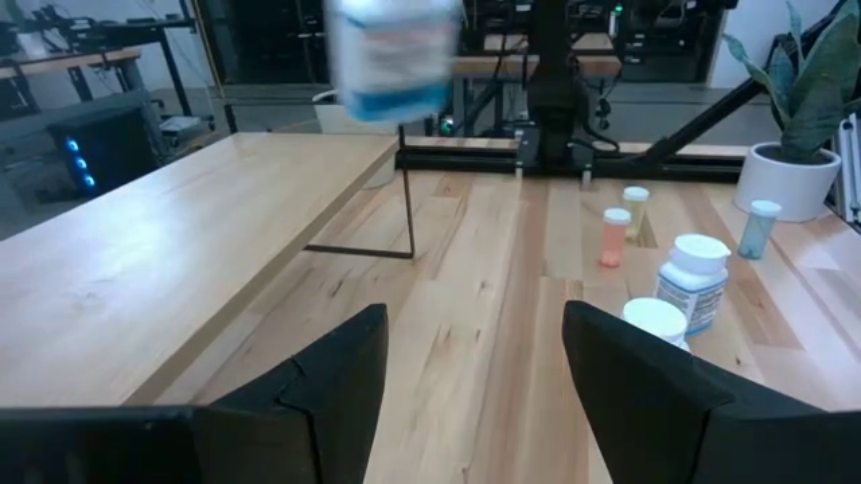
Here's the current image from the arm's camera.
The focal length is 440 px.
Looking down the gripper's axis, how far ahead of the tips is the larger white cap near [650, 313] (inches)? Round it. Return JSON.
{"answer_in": 6}
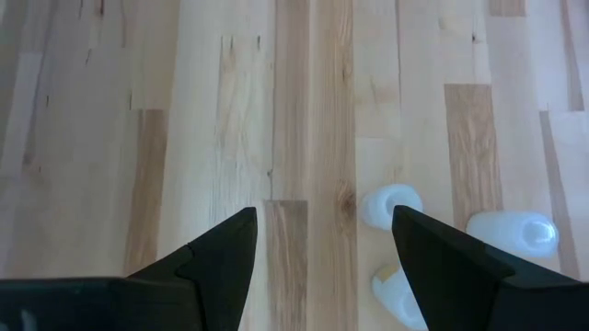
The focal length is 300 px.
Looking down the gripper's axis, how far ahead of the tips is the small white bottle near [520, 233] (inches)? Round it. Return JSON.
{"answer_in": 3}
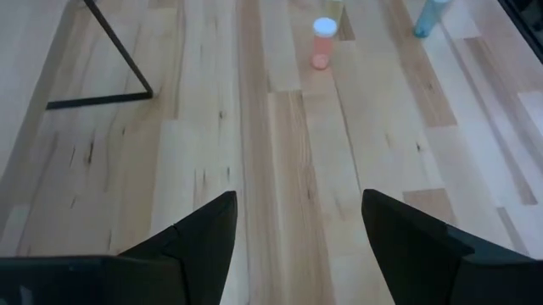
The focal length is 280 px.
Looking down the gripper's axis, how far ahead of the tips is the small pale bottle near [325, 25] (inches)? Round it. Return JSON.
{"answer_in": 10}
